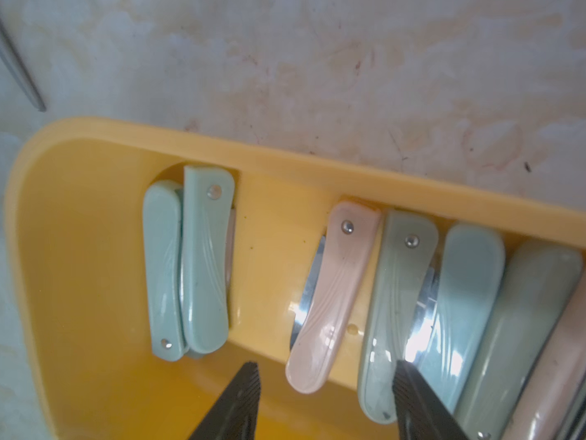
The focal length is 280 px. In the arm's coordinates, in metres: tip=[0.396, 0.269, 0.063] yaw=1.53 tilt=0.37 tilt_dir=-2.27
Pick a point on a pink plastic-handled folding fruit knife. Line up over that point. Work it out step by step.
Pink plastic-handled folding fruit knife: at (331, 289)
Where the gripper would land: (353, 303)
Error right in the picture ≈ -0.011 m
Error up in the picture ≈ 0.006 m
Picture right, in the arm's axes = (cos(yaw), sin(yaw)) = (cos(1.53), sin(1.53)) = (0.041, 0.999)
Picture up, in the arm's axes = (-sin(yaw), cos(yaw)) = (-0.999, 0.041)
Move = error right × picture right + error up × picture up = -0.011 × (0.041, 0.999) + 0.006 × (-0.999, 0.041) = (-0.006, -0.011) m
Goal = tip + move = (0.396, 0.269) + (-0.006, -0.011) = (0.390, 0.258) m
Distance to move = √((-0.006)² + (-0.011)²) = 0.013 m
Lined up already (within 0.02 m)? 0.013 < 0.02, so yes
